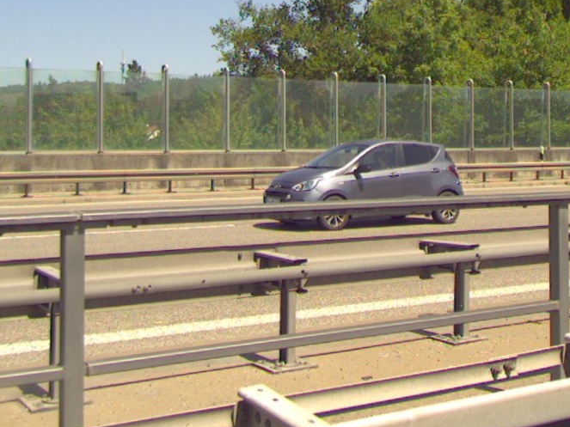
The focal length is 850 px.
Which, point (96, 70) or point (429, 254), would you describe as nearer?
point (429, 254)

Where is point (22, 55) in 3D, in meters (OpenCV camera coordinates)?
(-7.13, -4.14, 22.84)

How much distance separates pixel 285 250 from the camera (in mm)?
5470

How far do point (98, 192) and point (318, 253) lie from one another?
17.5 meters

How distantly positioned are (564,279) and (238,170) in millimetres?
17042

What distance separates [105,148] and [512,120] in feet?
62.9

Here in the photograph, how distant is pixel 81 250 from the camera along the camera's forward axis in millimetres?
11047

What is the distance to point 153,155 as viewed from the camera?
2489 centimetres

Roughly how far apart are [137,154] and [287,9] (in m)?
31.3

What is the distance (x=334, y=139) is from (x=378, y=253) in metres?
22.5

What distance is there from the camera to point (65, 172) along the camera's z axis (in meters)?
22.4

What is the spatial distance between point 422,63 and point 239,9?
16.7 m

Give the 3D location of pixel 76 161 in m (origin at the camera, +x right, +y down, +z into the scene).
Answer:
(-5.79, -1.41, 23.69)

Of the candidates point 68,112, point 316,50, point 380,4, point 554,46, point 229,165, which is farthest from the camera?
point 380,4

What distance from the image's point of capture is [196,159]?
83.8 feet

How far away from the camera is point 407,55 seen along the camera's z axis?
40724 millimetres

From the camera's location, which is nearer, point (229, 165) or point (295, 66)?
point (229, 165)

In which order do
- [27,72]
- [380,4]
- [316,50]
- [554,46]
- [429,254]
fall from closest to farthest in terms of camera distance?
[429,254] < [27,72] < [554,46] < [316,50] < [380,4]

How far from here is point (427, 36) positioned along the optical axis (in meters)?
41.2

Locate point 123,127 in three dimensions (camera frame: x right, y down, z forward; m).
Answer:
(-5.56, -2.84, 29.01)

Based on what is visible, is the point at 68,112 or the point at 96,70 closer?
the point at 96,70

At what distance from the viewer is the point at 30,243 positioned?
1177 centimetres

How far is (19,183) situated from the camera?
74.9 ft
